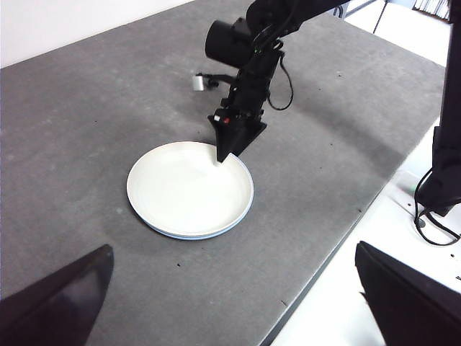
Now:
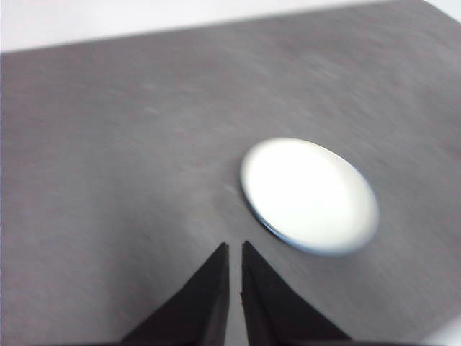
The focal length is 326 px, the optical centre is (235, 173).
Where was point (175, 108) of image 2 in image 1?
[35, 146]
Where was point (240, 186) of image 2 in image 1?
[130, 203]
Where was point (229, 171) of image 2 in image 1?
[113, 192]
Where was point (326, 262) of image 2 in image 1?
[228, 244]
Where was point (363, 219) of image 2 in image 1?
[249, 194]
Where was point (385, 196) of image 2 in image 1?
[262, 167]
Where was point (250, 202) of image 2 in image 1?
[143, 215]
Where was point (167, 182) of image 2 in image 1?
[48, 226]
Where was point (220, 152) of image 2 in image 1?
[98, 176]
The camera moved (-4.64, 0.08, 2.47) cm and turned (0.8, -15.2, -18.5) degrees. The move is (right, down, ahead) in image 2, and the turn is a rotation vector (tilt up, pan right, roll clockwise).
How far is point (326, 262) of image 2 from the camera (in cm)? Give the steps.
Same point in image 1: (228, 244)
Lens distortion: small
With the camera's turn undone = (228, 244) rotated by (-0.8, 15.2, 18.5) degrees = (291, 258)
Shift in x = 291 - 326 = -35 px
Pixels from centre = 291 - 235 = 56 px
Depth = (focal length · move right - pixels from centre · move ahead) / shift = (326 · (-4.64) - 56 · 2.47) / (-35) = (-1512.64 - 138.32) / (-35) = -1650.96 / (-35) = 47.2 cm
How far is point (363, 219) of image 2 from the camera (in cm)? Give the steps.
Same point in image 1: (249, 194)
Lens distortion: small
With the camera's turn undone = (249, 194) rotated by (-0.8, 15.2, 18.5) degrees = (329, 217)
Shift in x = 329 - 363 = -34 px
Pixels from centre = 329 - 235 = 94 px
Depth = (focal length · move right - pixels from centre · move ahead) / shift = (326 · (-4.64) - 94 · 2.47) / (-34) = (-1512.64 - 232.18) / (-34) = -1744.82 / (-34) = 51.3 cm
